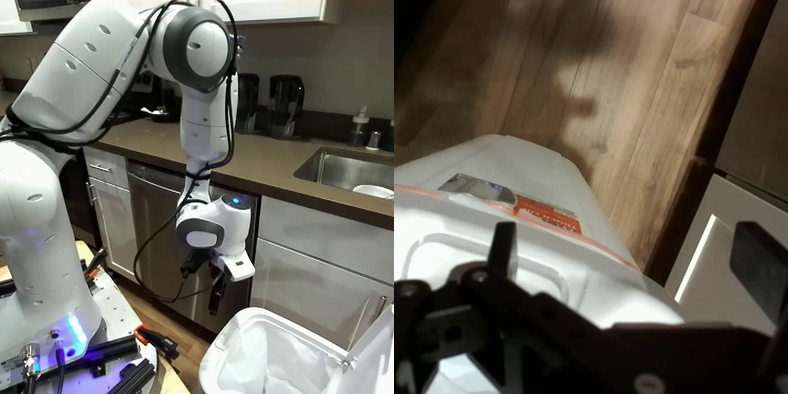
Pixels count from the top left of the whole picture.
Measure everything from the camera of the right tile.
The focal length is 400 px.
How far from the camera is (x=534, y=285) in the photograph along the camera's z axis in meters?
0.20

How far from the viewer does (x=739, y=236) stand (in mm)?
163

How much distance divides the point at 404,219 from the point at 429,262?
25 millimetres

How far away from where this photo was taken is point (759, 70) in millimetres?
597

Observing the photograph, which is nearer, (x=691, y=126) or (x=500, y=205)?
(x=500, y=205)

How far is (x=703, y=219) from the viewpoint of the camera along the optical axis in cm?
61.6

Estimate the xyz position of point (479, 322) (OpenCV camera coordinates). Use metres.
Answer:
(-0.031, 0.035, 0.109)

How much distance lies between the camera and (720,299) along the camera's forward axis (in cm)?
52.5

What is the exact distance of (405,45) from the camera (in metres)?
0.63

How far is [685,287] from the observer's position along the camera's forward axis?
614 millimetres

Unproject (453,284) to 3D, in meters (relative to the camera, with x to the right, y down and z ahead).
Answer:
(-0.040, 0.025, 0.113)

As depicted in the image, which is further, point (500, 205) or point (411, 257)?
point (500, 205)

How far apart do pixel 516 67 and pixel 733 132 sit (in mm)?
372

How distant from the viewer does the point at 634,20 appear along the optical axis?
695mm

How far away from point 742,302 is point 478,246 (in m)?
0.38

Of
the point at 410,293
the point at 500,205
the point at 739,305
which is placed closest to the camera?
the point at 410,293

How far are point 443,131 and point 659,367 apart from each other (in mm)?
706

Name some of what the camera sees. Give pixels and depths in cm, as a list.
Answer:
- rounded panel (434,254): 19.4 cm
